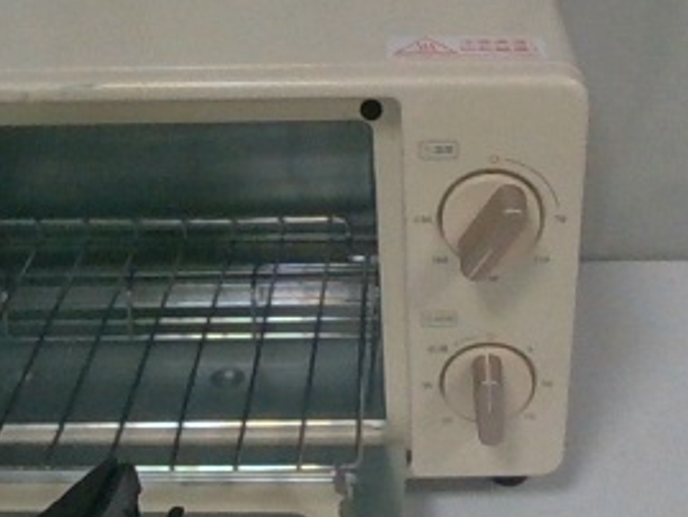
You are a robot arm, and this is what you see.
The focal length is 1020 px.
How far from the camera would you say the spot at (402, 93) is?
332 mm
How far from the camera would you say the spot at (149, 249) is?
541 mm
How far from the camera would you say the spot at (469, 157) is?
341 mm
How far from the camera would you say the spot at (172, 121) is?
350 mm
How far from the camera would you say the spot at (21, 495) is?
427 mm
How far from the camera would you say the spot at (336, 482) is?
416 mm
